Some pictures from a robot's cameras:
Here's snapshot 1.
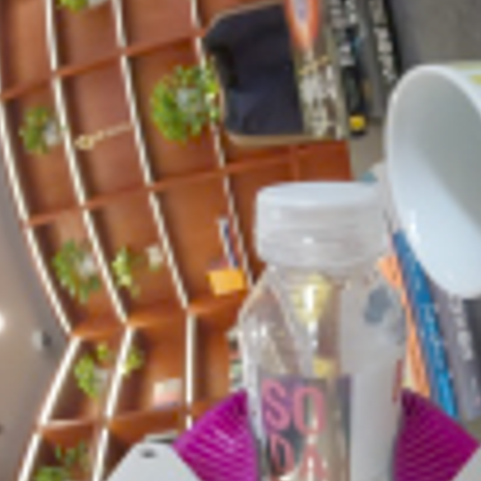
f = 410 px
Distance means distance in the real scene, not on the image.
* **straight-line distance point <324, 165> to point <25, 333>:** 2.20 m
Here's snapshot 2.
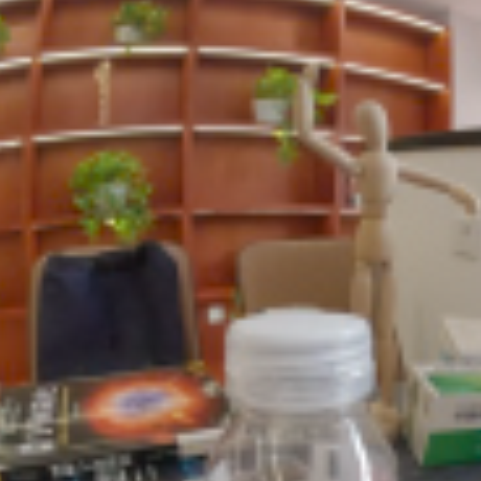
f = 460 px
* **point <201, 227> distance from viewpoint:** 2.35 m
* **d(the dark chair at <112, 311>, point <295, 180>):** 1.70 m
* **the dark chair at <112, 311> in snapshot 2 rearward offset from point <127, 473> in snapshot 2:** 0.60 m
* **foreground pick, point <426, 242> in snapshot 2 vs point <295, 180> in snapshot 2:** Point <426, 242> in snapshot 2
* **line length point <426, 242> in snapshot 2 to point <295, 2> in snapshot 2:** 1.89 m
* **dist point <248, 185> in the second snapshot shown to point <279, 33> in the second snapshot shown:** 0.90 m
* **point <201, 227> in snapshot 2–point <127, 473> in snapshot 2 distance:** 2.05 m
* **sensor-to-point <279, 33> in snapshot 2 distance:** 2.38 m
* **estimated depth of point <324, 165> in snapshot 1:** 2.34 m
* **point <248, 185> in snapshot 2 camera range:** 2.39 m
